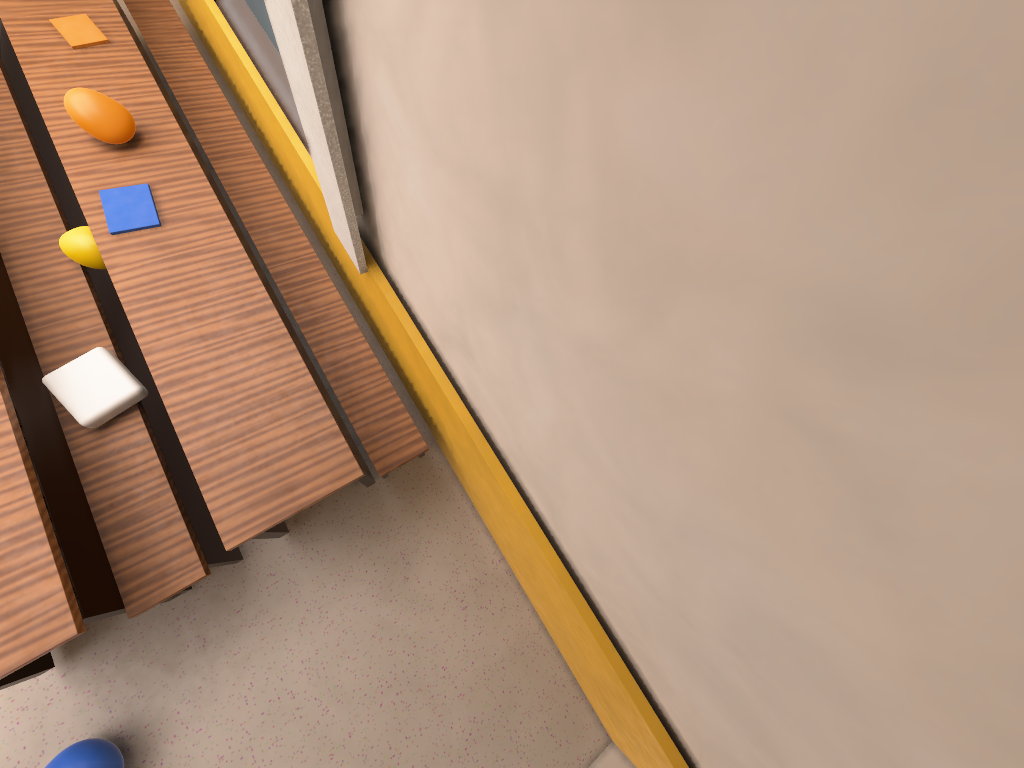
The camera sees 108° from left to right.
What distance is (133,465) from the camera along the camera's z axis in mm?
1823

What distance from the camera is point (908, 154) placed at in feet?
0.939

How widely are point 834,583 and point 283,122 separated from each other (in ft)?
9.443

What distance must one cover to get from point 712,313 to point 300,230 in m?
2.771

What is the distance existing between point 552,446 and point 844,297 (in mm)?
846

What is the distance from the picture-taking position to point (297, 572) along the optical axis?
7.222ft

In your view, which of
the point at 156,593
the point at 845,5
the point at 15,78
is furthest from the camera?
the point at 15,78

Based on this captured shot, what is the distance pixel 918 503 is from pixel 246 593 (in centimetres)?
279.7

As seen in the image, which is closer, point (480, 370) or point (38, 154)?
point (480, 370)

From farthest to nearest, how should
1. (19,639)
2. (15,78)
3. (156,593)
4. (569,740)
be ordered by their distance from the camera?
(15,78) → (569,740) → (156,593) → (19,639)

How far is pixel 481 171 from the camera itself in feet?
2.556

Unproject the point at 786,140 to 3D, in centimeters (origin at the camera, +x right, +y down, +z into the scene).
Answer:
(25.2, -22.4, 34.3)

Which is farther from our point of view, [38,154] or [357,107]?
[38,154]

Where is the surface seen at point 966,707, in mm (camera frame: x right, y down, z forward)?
(540, 385, 444)

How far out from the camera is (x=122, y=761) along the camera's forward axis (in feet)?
5.627

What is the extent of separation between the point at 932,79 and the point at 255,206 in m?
3.144

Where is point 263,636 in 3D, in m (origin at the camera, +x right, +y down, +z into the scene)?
(-1.372, 1.394, 2.063)

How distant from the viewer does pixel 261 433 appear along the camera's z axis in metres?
1.757

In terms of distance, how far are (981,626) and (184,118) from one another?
16.439 ft

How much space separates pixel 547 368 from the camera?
93.4 cm

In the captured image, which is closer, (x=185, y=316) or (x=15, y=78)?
(x=185, y=316)

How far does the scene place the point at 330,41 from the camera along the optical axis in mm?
1136

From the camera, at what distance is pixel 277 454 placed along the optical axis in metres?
1.739
